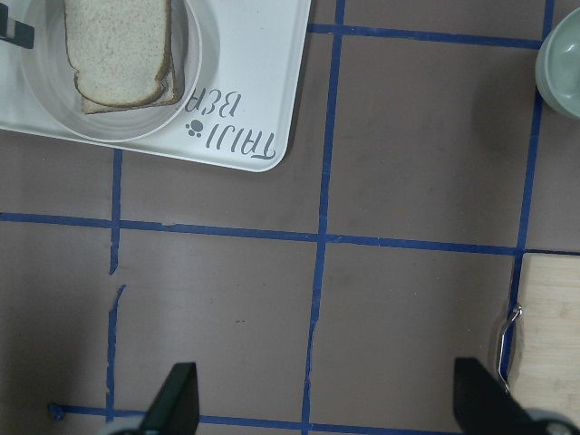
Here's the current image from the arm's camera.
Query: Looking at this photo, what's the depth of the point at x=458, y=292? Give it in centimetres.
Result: 50.7 cm
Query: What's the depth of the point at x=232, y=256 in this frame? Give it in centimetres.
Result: 50.4 cm
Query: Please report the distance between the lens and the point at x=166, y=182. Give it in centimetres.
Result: 49.6 cm
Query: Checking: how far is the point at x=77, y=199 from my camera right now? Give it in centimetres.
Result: 49.8 cm
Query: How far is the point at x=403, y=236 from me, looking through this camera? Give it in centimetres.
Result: 50.0 cm
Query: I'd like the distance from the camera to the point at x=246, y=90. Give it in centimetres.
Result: 48.2 cm
